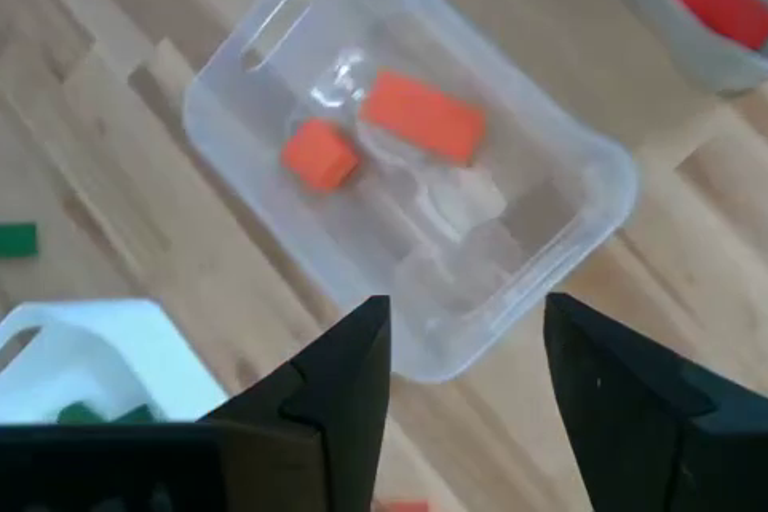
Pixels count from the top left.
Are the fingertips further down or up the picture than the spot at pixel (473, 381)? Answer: Up.
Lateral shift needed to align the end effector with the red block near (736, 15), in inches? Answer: 6 inches to the right.
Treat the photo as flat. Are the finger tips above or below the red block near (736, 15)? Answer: Below.
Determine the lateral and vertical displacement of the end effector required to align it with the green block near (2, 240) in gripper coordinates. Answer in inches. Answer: 13 inches to the left and 4 inches down.
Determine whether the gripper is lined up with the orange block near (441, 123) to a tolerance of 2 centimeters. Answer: Yes.
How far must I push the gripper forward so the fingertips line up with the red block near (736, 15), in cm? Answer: 19 centimeters.
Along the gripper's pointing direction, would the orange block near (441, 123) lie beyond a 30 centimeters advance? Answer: No.
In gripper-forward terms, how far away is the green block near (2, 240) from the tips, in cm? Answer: 27 centimeters.
